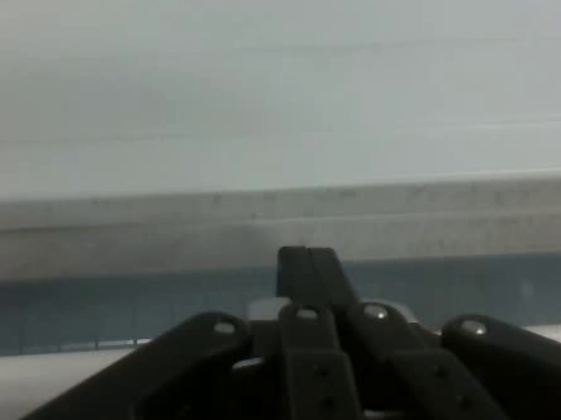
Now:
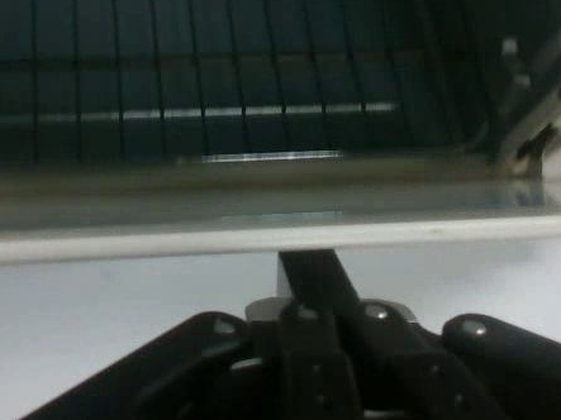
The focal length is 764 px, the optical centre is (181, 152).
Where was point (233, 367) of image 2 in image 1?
moved
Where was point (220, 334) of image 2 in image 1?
on the gripper
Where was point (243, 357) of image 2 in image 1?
moved
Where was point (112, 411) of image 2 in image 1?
on the gripper
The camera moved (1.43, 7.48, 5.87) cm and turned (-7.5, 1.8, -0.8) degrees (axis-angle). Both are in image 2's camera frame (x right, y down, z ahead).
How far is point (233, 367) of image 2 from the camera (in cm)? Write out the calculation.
Match in image 1: it moved, so can't triangulate
Estimated depth ≈ 12.7 cm
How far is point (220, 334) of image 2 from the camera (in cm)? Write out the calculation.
Match in image 1: it moves with the camera, so can't triangulate
Estimated depth ≈ 12.8 cm
